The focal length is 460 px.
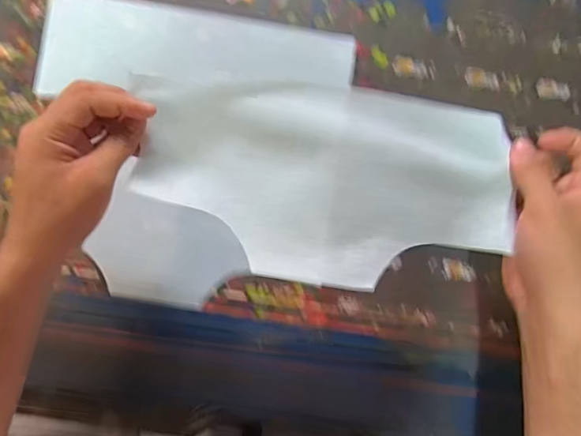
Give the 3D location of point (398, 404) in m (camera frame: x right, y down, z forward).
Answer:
(0.107, 0.186, 0.459)

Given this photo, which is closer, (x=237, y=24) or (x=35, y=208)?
(x=35, y=208)

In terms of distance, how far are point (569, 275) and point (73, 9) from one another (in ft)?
1.670

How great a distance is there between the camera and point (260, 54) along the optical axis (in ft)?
1.541

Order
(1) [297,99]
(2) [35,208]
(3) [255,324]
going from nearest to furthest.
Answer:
(2) [35,208], (1) [297,99], (3) [255,324]

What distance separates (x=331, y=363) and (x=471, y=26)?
1.236 feet

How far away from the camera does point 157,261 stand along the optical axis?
456mm

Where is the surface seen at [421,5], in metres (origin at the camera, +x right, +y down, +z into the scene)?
(0.136, -0.221, 0.478)

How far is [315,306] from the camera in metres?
0.455

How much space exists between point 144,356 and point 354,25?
0.400 metres

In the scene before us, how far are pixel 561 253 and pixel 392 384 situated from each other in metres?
0.216

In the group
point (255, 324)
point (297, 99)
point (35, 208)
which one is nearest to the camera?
point (35, 208)

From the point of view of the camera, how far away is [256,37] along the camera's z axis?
47.3 cm

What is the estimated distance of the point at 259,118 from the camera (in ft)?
1.177

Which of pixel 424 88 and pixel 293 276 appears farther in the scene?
pixel 424 88

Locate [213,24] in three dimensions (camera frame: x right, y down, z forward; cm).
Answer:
(-7.9, -19.9, 47.4)

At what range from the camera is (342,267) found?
0.337 meters

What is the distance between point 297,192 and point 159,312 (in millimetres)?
212

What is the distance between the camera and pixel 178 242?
0.453 m

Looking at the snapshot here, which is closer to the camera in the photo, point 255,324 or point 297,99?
point 297,99

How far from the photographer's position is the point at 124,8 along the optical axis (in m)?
0.472

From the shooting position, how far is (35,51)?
1.531 feet

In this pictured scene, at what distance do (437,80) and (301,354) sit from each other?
310mm
